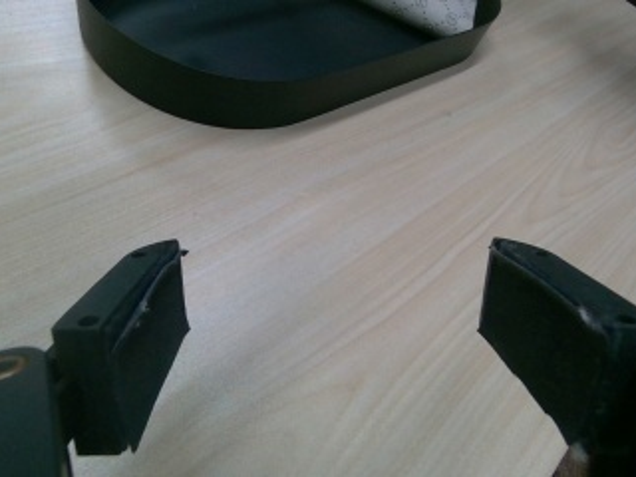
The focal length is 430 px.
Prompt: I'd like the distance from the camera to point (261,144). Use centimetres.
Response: About 20.8 cm

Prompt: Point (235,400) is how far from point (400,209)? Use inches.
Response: About 4.7 in

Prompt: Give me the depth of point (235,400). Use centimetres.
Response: About 14.2 cm

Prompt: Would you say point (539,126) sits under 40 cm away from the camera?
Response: Yes

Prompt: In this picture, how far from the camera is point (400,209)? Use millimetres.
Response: About 213 mm

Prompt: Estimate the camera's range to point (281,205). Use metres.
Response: About 0.191 m

